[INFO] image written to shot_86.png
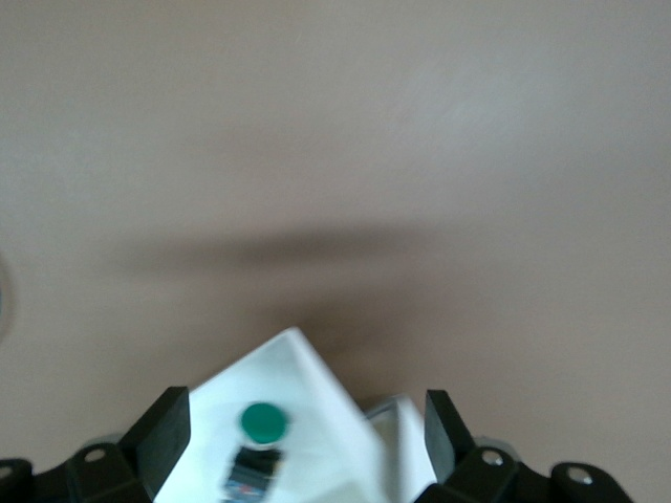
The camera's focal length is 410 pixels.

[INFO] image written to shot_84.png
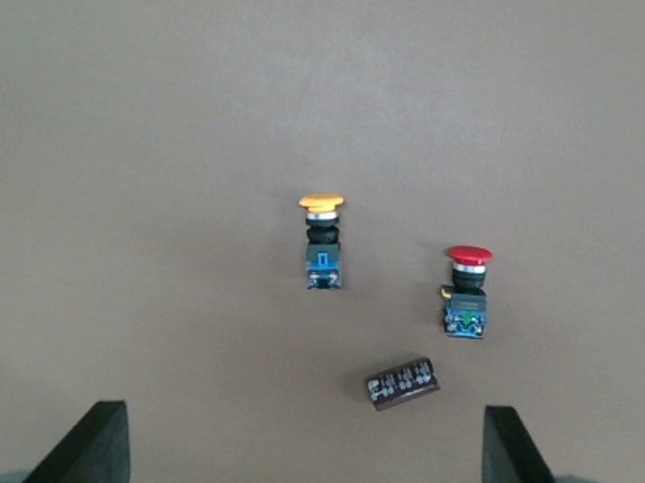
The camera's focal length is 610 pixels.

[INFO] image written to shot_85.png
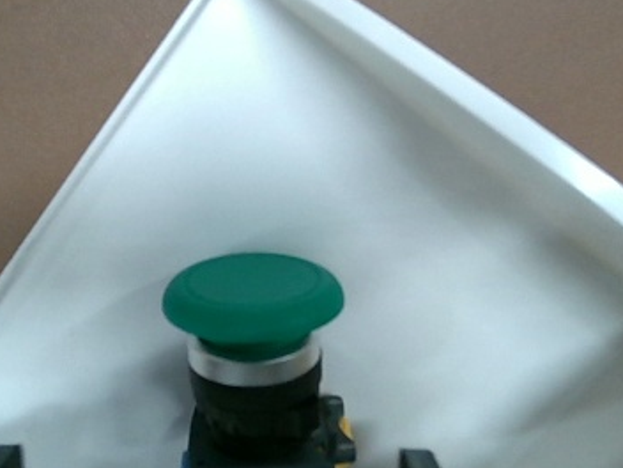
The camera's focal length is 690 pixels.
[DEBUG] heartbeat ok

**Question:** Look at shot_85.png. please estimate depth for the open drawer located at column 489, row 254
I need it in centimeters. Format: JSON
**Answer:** {"estimate_cm": 17.7}

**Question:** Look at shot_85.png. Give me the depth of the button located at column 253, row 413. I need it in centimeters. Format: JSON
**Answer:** {"estimate_cm": 15.3}

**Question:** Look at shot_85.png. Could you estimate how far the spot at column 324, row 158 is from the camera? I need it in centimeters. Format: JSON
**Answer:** {"estimate_cm": 16.8}

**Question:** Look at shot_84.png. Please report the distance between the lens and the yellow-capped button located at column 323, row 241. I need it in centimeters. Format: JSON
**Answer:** {"estimate_cm": 52.7}

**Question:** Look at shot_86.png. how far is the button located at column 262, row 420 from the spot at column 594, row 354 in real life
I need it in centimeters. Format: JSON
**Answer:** {"estimate_cm": 29.5}

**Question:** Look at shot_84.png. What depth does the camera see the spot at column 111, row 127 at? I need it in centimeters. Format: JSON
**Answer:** {"estimate_cm": 55.6}

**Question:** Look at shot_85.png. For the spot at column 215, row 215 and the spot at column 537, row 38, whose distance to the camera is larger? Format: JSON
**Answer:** {"estimate": "spot at column 537, row 38"}

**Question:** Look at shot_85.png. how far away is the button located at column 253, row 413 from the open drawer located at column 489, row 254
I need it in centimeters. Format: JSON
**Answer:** {"estimate_cm": 7.2}

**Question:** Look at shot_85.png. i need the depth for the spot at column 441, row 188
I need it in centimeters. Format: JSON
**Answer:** {"estimate_cm": 17.1}

